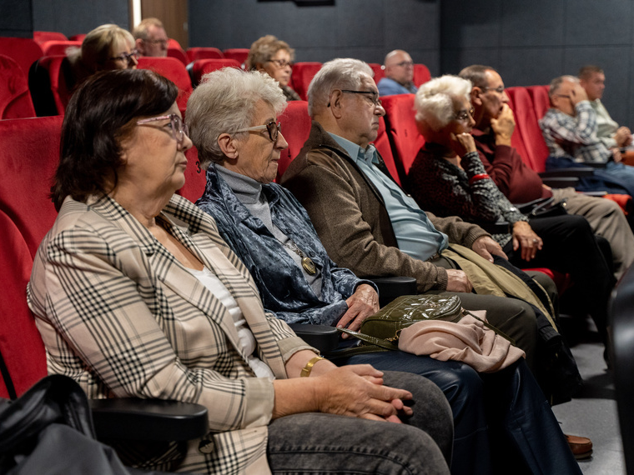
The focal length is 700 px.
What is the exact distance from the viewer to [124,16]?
7597mm

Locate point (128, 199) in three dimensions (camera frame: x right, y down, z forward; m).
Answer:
(-0.34, -0.07, 1.29)

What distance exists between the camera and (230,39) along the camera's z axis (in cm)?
919

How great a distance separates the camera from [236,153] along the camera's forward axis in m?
1.78

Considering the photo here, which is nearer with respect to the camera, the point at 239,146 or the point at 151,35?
the point at 239,146

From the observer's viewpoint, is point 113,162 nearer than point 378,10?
Yes

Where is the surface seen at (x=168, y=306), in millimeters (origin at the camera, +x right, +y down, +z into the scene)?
(-251, 116, 1191)

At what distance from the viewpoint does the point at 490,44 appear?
825 centimetres

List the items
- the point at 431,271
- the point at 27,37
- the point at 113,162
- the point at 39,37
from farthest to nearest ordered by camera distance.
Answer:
the point at 39,37 > the point at 27,37 > the point at 431,271 > the point at 113,162

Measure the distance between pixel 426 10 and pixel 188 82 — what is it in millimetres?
5306

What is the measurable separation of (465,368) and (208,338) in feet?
1.96

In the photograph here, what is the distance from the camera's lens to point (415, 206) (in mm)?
2408

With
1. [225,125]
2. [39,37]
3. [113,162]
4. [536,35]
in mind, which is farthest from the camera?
[536,35]

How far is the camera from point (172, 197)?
1463 millimetres

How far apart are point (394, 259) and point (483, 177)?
84 cm

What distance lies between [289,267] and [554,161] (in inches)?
127

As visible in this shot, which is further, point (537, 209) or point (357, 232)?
point (537, 209)

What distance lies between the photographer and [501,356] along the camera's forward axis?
5.26 ft

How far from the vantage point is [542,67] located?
8.03 metres

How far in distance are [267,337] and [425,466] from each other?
42cm

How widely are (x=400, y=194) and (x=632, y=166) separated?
10.2 feet

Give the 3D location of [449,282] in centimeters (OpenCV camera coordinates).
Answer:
(40, 14, 216)

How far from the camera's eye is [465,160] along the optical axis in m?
2.78
